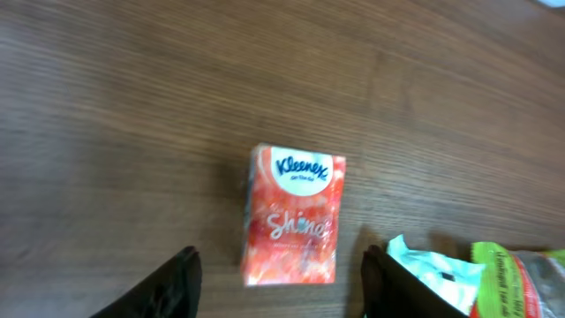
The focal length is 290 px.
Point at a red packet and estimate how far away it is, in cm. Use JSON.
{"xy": [295, 176], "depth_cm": 15.1}
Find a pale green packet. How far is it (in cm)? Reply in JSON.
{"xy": [523, 282], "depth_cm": 20.4}
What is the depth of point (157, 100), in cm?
15.4
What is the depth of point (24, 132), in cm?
13.2
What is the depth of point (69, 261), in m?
0.139
